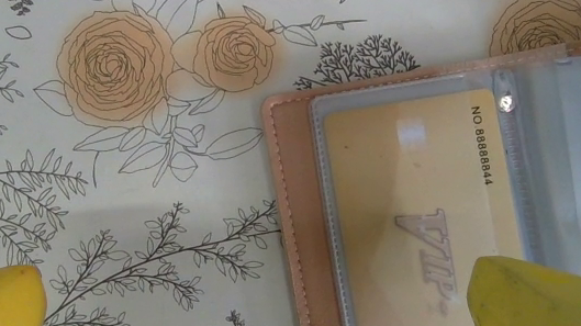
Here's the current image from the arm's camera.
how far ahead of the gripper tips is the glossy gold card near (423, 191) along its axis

The glossy gold card near (423, 191): 4.5cm.

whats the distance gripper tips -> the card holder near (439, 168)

roughly 7.7cm

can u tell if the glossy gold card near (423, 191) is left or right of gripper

The answer is right.

